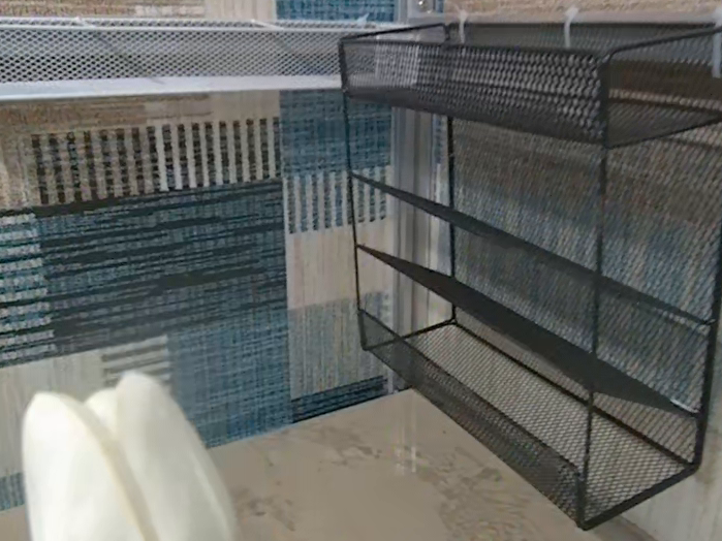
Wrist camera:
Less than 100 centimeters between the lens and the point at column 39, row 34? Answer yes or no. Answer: Yes.
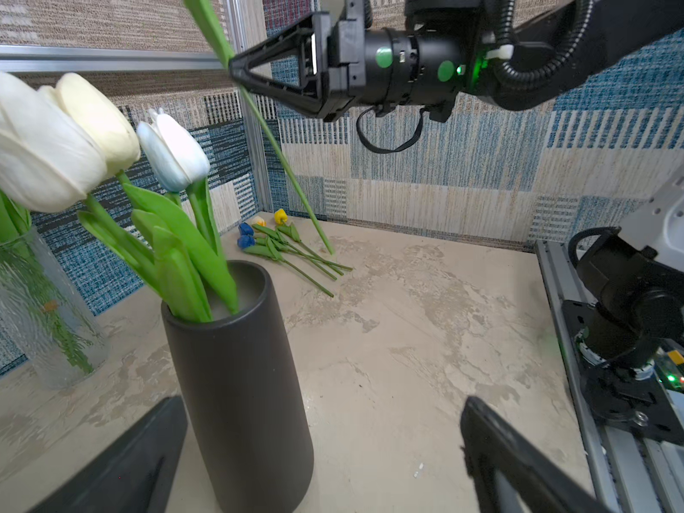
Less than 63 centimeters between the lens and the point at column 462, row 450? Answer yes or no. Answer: Yes.
